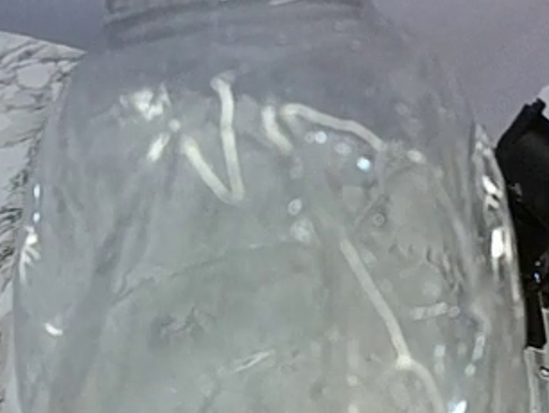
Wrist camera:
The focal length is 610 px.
Of pixel (531,259) and pixel (469,65), which is a longer way from the camera?
Looks like pixel (469,65).
Of pixel (501,166) and pixel (503,63), which is a longer way from the camera?
Looks like pixel (503,63).
i need the depth for pixel (510,108)
Measure in centimeters. A rough figure will do.
Looks like 66 centimeters.
